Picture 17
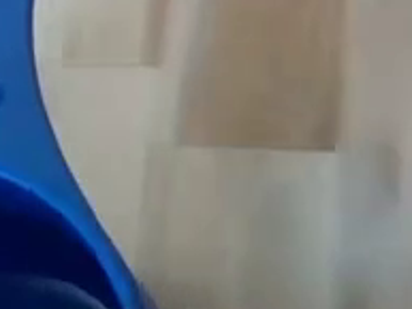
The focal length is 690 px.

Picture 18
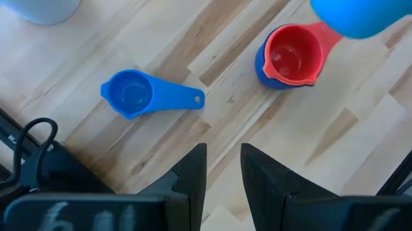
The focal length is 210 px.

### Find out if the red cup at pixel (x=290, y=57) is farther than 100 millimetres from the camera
yes

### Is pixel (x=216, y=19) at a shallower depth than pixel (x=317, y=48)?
no

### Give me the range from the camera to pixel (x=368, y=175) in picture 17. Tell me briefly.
The depth is 162 millimetres.

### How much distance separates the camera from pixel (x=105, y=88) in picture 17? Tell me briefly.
Close to 177 millimetres.

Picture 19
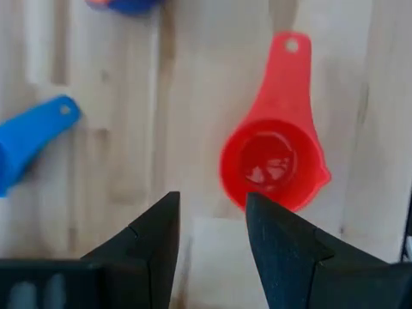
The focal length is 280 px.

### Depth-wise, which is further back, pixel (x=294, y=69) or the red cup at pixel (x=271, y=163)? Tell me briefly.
The more distant is the red cup at pixel (x=271, y=163).

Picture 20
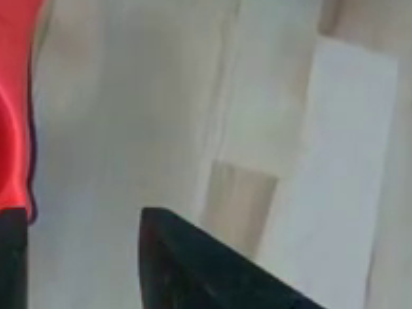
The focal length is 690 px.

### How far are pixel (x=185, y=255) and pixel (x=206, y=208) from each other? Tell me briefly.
Best guess: 215 millimetres.

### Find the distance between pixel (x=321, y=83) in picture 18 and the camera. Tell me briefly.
Looks like 333 millimetres.

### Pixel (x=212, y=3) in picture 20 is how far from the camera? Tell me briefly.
That's 315 millimetres.

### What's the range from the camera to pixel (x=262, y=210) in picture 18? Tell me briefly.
78 millimetres from the camera.

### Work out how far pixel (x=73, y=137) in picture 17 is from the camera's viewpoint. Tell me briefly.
Roughly 172 millimetres from the viewpoint.

